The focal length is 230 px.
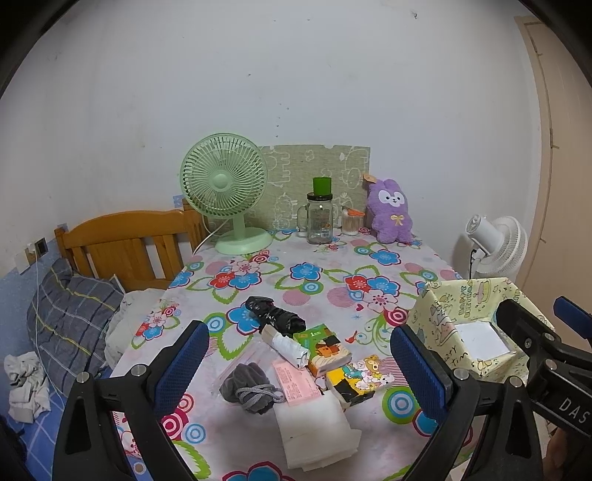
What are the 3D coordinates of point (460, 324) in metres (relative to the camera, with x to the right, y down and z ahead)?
(0.283, 0.115, 0.313)

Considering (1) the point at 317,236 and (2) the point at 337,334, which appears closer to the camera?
(2) the point at 337,334

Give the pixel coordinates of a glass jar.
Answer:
[320,218]

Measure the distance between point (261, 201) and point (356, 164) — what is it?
0.347 metres

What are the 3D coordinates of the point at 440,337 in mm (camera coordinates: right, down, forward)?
(171, 95, 223)

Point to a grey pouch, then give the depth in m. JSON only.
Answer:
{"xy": [246, 383], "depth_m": 0.224}

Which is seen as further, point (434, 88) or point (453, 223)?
point (453, 223)

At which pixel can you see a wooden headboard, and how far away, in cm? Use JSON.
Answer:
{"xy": [125, 244], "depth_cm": 74.5}

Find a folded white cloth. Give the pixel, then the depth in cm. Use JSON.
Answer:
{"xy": [316, 433], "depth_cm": 18.4}

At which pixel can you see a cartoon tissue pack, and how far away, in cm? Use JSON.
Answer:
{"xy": [357, 379], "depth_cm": 24.5}

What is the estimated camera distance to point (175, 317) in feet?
1.254

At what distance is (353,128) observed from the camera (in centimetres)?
64.4

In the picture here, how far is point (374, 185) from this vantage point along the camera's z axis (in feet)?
2.281

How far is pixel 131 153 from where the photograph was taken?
0.620 metres

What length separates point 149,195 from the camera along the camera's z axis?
703 mm

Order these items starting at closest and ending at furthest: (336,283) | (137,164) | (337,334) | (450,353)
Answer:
(450,353) → (337,334) → (336,283) → (137,164)

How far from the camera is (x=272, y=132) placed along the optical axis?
2.118 ft

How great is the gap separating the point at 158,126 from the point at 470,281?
96.9cm

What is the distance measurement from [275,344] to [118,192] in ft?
2.886

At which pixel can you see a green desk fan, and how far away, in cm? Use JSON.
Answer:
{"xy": [225, 184], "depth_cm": 48.9}

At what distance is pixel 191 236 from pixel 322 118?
0.601 metres

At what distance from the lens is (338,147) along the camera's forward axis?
676 millimetres

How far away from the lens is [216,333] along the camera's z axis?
13.91 inches
